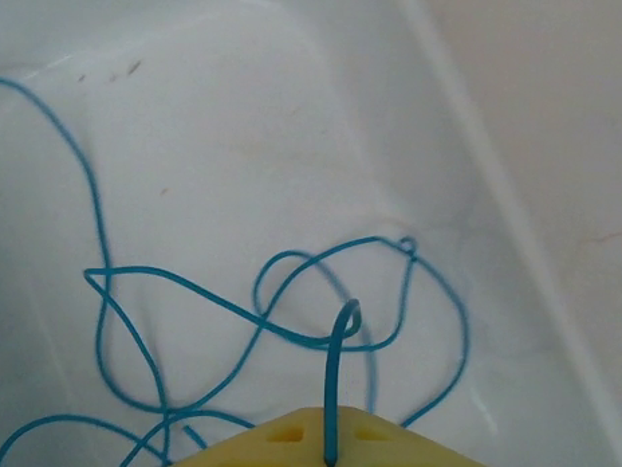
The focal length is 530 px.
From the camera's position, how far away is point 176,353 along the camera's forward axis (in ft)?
0.595

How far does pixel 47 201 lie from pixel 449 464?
0.167 m

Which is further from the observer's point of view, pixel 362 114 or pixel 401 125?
pixel 362 114

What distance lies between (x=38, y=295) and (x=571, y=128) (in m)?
0.202

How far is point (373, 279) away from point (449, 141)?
61 mm

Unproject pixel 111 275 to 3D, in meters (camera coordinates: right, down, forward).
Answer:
(-0.069, 0.015, 0.184)

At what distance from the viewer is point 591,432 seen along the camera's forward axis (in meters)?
0.128

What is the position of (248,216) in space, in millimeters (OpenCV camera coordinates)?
(-22, -6, 188)

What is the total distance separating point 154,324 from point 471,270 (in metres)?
0.107

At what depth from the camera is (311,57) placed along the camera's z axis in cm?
19.1

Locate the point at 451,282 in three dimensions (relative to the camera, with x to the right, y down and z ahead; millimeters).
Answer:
(47, 17, 176)

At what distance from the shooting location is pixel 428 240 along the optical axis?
0.179 meters

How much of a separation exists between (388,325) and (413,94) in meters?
0.079

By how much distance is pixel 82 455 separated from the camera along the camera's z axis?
175mm

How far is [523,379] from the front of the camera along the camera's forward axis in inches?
6.09

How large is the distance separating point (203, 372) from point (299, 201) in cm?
6.8

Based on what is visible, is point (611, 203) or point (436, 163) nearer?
point (436, 163)

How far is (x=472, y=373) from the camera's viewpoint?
0.581ft

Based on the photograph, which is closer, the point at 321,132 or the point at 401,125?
the point at 401,125

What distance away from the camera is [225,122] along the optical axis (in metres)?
0.191

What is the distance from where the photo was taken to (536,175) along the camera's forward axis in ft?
0.638
